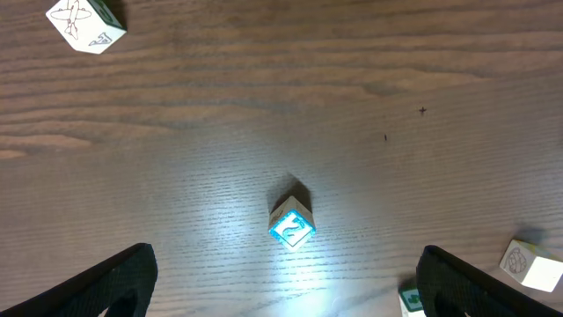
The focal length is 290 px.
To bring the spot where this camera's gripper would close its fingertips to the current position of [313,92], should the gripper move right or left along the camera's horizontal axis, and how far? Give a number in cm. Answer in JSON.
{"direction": "right", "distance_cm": 2.6}

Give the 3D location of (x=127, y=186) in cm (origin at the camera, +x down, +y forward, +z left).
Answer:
(2.5, 25.8, 14.2)

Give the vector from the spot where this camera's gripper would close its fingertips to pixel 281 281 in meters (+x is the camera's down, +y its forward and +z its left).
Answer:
(0.088, 0.188, 0.002)

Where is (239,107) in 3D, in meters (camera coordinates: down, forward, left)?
(-0.043, 0.242, 0.037)

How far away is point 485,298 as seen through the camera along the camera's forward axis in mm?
64

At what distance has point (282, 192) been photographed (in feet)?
0.855

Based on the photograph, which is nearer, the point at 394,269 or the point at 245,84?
the point at 245,84

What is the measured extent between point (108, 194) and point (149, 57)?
129 millimetres

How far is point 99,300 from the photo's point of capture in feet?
0.226

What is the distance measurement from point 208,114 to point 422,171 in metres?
0.196

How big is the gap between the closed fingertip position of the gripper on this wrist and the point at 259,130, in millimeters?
163

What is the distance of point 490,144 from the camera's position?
0.252 m

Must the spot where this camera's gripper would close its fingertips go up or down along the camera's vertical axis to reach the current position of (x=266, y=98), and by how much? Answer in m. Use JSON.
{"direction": "up", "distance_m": 0.084}

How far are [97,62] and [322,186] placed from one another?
216 mm

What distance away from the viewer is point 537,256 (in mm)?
246

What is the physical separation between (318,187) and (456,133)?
129mm

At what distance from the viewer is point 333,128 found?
24.7cm

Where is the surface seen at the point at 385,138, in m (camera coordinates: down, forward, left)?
(-0.017, 0.249, -0.089)

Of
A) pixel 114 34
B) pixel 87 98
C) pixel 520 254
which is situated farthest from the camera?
pixel 520 254

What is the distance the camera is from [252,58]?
0.232 m

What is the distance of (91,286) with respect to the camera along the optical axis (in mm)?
66

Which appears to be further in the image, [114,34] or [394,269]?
[394,269]

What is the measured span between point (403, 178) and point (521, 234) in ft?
0.440

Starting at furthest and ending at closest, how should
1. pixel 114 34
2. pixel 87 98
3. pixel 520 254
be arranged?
pixel 520 254 > pixel 87 98 > pixel 114 34

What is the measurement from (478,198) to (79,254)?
15.13 inches

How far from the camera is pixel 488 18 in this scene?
0.226 meters

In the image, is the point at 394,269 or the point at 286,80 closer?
the point at 286,80
